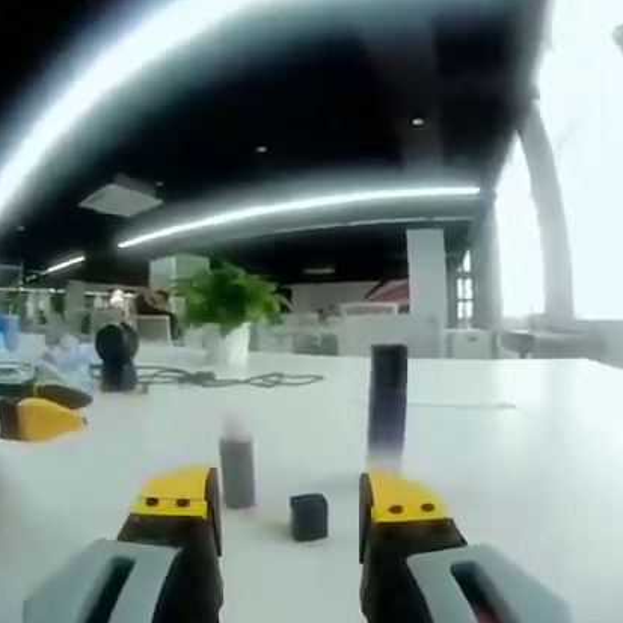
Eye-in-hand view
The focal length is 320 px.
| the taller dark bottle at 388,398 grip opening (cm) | 3.1 |
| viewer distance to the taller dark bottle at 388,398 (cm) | 24.9 |
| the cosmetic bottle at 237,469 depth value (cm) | 21.8 |
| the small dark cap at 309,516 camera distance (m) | 0.178 |
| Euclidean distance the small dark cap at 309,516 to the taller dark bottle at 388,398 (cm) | 11.4 |
